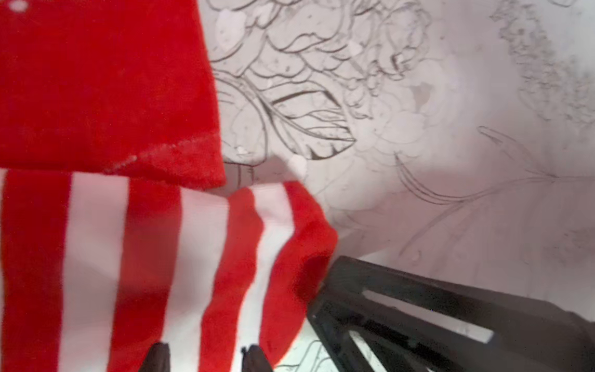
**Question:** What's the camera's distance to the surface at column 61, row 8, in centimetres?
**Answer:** Maybe 8.0 cm.

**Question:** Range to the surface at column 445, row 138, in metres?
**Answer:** About 0.193 m.

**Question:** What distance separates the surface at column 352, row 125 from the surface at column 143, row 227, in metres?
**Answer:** Around 0.097 m.

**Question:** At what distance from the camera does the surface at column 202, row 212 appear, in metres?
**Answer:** 0.102 m from the camera.

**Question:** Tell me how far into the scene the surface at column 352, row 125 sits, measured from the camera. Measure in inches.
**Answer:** Close to 6.2 in.

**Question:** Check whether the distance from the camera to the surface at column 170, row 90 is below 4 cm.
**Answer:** Nope.

